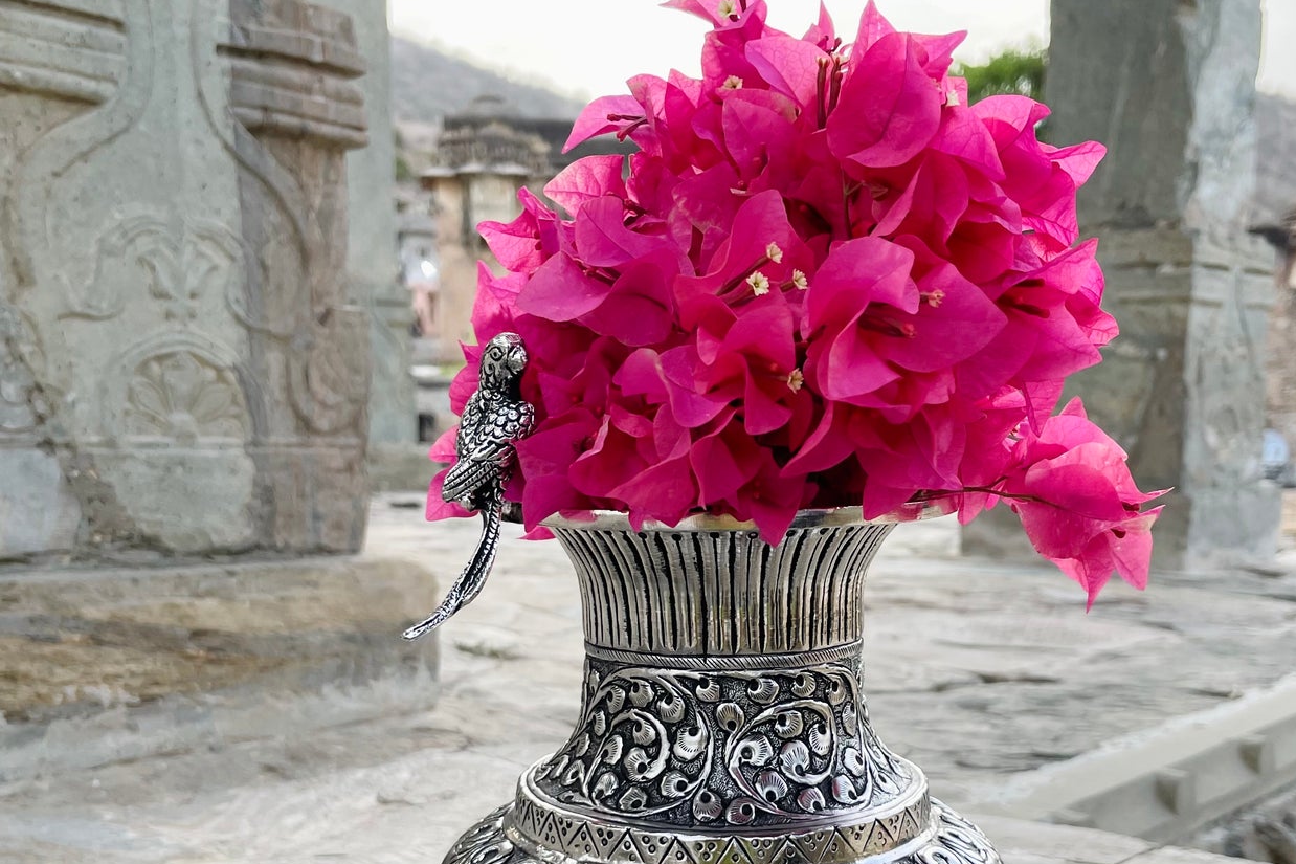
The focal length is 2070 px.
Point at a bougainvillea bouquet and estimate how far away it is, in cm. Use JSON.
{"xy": [809, 298], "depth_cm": 54.7}
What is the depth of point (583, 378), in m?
0.581
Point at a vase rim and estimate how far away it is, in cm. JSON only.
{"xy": [739, 526], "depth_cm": 57.8}
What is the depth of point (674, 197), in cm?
56.9
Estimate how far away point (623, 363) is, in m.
0.574
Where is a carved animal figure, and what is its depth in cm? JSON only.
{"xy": [485, 465], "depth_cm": 59.6}
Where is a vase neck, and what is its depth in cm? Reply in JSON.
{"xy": [723, 706], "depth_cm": 59.6}
